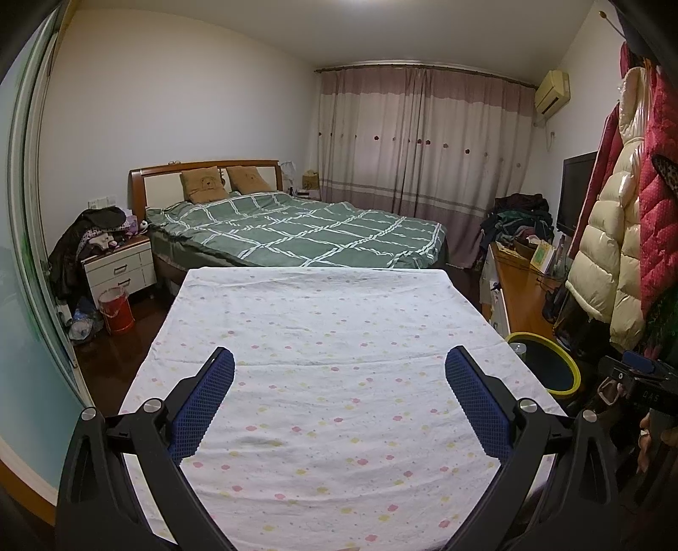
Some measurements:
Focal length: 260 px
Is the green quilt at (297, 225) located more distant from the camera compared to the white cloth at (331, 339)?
yes
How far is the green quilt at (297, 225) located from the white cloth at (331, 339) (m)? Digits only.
1.49
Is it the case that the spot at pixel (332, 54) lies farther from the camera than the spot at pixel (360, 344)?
yes
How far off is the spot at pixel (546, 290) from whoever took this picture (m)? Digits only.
1.14
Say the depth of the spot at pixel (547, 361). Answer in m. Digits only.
0.49
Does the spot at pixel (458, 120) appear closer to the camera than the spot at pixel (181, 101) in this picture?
no
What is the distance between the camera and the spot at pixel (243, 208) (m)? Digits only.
2.17
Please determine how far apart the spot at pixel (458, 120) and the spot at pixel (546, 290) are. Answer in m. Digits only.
2.37
